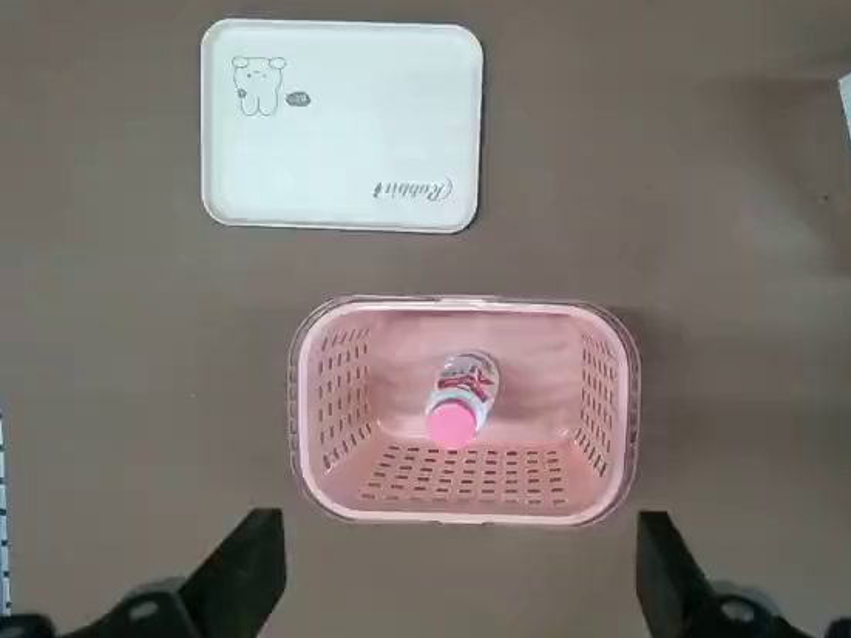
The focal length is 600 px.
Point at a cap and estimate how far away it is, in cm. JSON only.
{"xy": [451, 425], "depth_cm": 47.8}
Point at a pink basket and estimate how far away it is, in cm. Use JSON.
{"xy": [550, 459], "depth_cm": 64.2}
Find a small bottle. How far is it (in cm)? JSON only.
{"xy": [465, 390], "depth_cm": 51.3}
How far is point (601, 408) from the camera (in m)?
0.58
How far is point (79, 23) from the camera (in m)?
0.66
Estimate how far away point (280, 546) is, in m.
0.14
